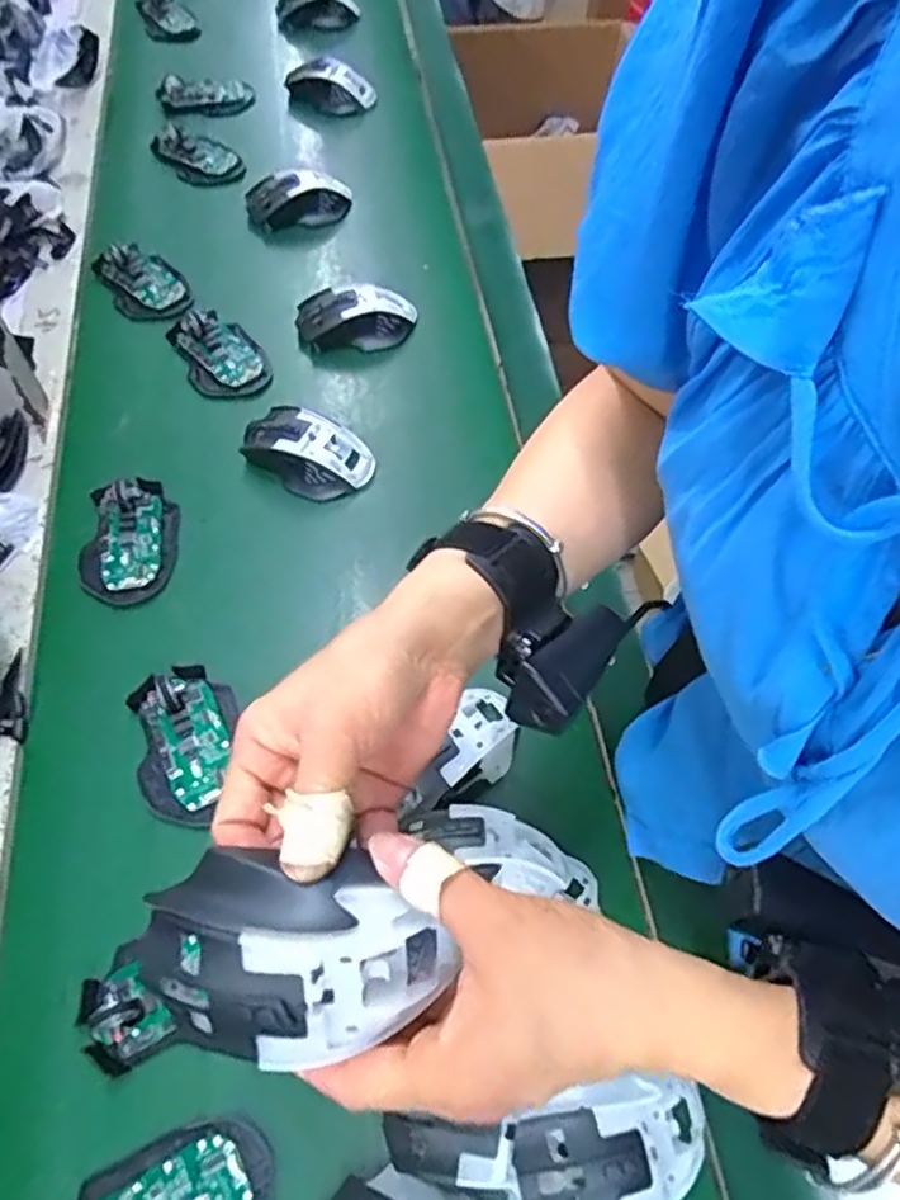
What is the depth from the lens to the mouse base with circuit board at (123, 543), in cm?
62.4
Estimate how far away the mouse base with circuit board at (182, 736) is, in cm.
53.9
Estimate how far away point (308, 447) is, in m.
0.648
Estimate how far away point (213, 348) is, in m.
0.727
